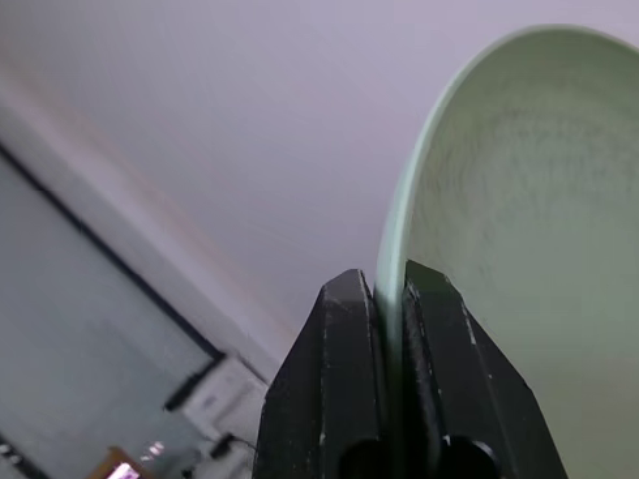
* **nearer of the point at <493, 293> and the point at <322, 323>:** The point at <322, 323>
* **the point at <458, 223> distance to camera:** 12.6 cm
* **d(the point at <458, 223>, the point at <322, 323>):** 6.3 cm
